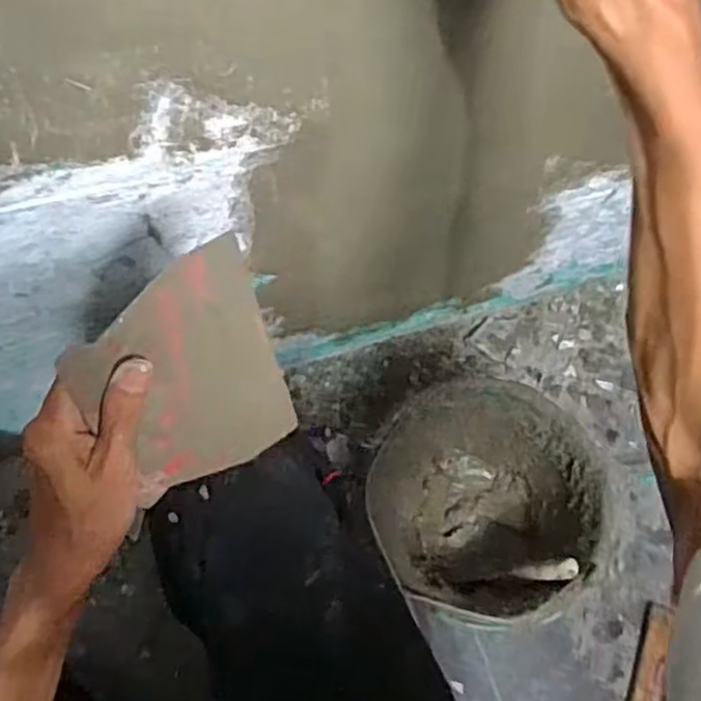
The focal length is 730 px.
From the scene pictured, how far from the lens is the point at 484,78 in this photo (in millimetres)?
630

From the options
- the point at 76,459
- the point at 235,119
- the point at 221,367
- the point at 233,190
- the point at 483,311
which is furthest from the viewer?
the point at 483,311

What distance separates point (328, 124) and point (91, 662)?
2.243 feet

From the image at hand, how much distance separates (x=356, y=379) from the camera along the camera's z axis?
1.048m

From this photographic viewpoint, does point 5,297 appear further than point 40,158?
Yes

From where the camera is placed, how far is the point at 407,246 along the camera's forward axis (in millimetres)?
853

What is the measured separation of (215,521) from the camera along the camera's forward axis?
1.733ft

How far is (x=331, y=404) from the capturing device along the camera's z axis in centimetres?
101.6

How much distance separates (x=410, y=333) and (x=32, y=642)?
0.688 m

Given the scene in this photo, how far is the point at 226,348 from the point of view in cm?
49.0

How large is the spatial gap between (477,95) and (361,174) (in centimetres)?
12.9

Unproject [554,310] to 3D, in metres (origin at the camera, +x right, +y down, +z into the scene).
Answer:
(0.305, -0.060, 1.089)

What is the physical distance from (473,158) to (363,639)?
0.474 metres

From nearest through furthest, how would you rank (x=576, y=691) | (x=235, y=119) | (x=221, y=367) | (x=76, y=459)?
(x=76, y=459) < (x=221, y=367) < (x=235, y=119) < (x=576, y=691)

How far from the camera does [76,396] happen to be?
432mm

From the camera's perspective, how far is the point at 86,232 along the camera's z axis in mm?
633

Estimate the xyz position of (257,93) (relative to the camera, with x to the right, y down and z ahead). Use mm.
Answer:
(-71, -196, 556)

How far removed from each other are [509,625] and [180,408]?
433 mm

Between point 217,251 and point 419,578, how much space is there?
1.556 ft

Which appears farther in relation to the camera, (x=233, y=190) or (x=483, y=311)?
(x=483, y=311)

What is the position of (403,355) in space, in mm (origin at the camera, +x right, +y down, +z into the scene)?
(77, 7, 1054)

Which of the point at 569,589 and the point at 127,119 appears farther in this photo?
the point at 569,589

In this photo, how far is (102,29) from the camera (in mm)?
463
